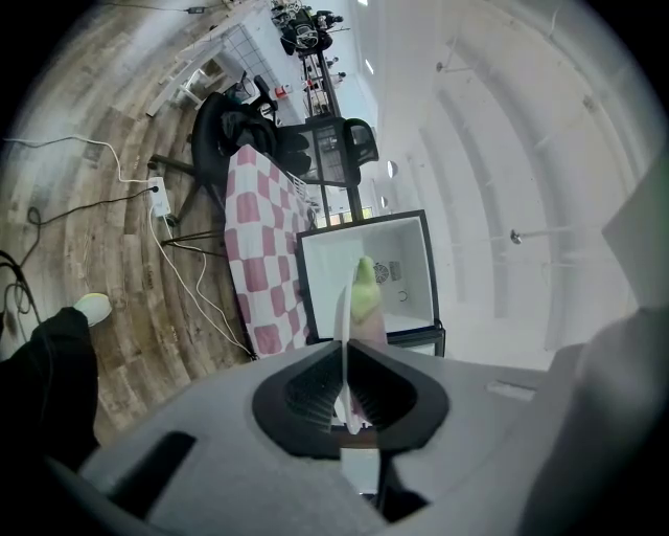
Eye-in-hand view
Question: nearer the camera? the surface at 318,316 or the surface at 329,138
1: the surface at 329,138
2: the surface at 318,316
Answer: 2

Question: Need to know the nearer one: the surface at 220,280 or the surface at 328,264.
1: the surface at 328,264
2: the surface at 220,280
Answer: 1

Question: closer to camera: the surface at 394,219 or the surface at 408,191?
1: the surface at 408,191
2: the surface at 394,219
Answer: 2

Question: Work out how far the surface at 251,144 is from the camera's viewpoint.
1: 98.0 cm
2: 62.8 cm
3: 40.3 cm
Answer: 2

Question: how far the surface at 328,264 from the surface at 408,191
1: 895.0 cm
2: 302.6 cm
3: 520.4 cm
4: 1539.2 cm
Answer: 3

Question: What is the true 3D distance from the surface at 318,316 to the surface at 220,280?
1: 91.0 cm
2: 49.2 cm
Answer: 1

